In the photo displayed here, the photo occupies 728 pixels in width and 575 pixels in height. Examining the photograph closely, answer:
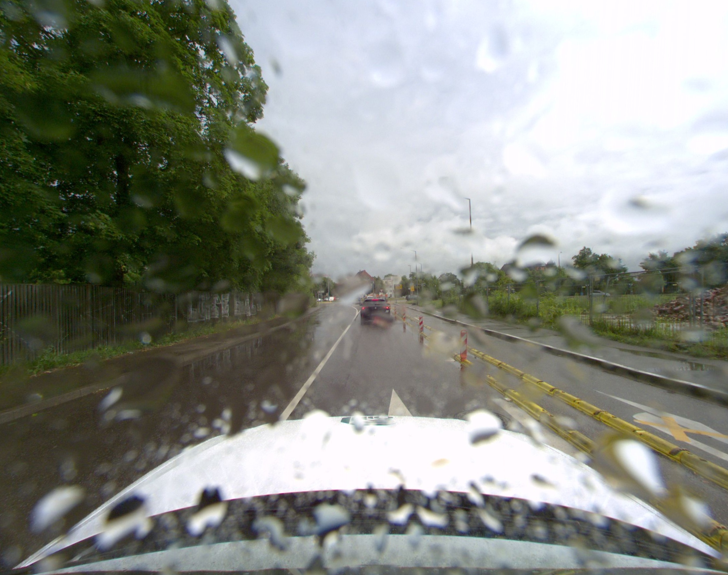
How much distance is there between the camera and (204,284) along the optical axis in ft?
58.2

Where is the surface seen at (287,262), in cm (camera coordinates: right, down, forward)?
(-576, -182, 2387)

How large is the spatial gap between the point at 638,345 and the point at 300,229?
62.2 ft

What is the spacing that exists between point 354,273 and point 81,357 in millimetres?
67657

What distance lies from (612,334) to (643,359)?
2737 millimetres

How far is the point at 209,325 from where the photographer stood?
49.9 feet

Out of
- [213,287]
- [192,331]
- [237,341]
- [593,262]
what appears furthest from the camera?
[593,262]

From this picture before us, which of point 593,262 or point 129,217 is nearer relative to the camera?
point 129,217

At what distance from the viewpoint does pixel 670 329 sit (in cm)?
911

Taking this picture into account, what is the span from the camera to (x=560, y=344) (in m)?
9.68

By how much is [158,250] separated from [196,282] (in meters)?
9.84

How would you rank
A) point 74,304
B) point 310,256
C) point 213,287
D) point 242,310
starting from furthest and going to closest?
point 310,256, point 242,310, point 213,287, point 74,304

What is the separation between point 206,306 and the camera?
1533 centimetres

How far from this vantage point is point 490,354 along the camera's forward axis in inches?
346

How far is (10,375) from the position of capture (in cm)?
615

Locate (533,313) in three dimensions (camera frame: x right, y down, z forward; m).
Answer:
(7.99, 1.24, 15.12)

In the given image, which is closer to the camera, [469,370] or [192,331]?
[469,370]

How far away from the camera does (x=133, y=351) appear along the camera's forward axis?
9.40 meters

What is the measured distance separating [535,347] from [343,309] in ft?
35.1

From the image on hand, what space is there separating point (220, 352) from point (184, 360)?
2.06 metres

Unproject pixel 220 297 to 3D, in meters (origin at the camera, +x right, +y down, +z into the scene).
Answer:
(-7.55, 0.54, 16.72)

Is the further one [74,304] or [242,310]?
[242,310]

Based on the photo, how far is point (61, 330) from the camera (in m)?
8.07
